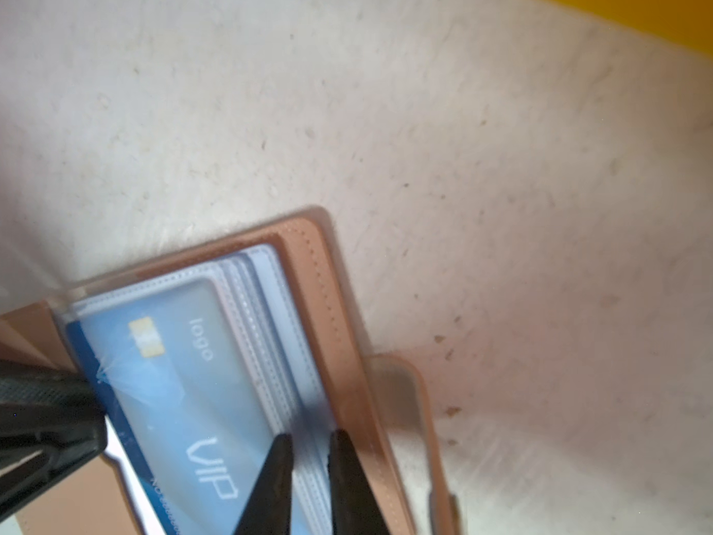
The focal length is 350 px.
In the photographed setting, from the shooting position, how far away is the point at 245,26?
0.247 feet

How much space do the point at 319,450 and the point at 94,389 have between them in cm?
7.2

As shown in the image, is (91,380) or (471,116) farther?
(91,380)

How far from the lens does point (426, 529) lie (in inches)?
4.47

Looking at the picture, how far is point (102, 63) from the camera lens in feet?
0.27

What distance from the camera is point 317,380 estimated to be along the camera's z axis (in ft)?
0.31

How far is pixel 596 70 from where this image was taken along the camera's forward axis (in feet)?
0.24

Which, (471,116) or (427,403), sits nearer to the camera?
(471,116)

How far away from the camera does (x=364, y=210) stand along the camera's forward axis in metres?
0.09

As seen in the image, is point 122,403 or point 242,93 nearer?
point 242,93

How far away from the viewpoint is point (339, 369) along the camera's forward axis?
0.10 m

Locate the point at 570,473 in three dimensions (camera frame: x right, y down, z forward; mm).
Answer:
(56, 51, 101)

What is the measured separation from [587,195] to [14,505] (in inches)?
6.72

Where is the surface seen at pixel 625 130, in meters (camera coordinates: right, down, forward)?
(0.053, -0.026, 0.076)

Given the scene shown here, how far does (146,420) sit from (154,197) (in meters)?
0.07

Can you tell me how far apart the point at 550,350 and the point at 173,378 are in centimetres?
10.1

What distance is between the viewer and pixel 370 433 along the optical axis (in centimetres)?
10.3

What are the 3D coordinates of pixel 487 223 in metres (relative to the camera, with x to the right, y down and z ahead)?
(0.030, -0.010, 0.084)

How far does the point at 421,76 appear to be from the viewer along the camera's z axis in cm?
7.6

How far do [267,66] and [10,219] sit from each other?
101 mm

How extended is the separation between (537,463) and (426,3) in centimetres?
11.0
